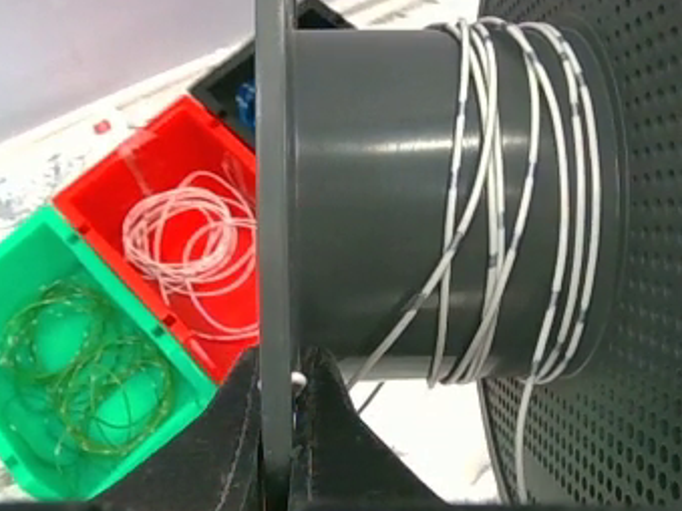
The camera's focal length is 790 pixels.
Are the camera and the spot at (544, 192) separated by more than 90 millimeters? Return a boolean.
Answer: True
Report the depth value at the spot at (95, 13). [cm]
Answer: About 58 centimeters.
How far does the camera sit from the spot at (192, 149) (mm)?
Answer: 572 millimeters, roughly.
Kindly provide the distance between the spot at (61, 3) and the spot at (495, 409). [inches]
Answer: approx 18 inches
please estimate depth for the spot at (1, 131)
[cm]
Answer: Around 63 centimeters.
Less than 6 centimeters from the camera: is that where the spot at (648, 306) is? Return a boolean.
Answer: False
